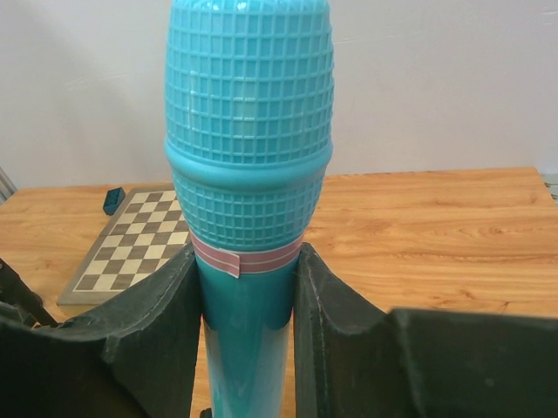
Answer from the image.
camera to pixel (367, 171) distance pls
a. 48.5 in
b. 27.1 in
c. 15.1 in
b.
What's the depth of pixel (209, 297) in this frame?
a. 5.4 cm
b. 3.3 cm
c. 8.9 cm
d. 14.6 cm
c.
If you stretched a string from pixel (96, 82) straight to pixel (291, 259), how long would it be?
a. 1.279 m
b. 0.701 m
b.
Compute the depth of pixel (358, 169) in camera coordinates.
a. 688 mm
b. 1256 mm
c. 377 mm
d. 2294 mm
a.
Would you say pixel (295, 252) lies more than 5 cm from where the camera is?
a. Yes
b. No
a.
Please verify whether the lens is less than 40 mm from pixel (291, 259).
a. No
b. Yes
a.
